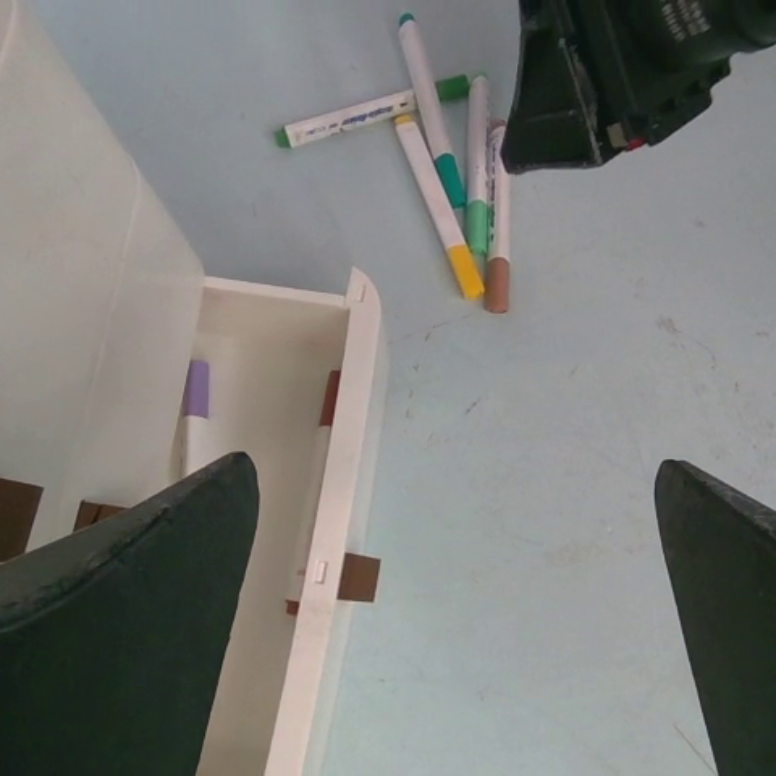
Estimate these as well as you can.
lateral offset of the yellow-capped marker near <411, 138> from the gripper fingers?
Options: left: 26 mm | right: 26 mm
left: 26 mm
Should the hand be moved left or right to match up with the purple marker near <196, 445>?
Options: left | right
left
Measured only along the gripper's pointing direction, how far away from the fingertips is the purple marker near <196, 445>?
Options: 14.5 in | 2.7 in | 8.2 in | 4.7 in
4.7 in
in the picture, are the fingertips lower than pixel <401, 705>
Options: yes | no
no
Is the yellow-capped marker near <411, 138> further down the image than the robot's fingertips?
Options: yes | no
no
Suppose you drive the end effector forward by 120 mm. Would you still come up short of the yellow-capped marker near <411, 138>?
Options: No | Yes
Yes
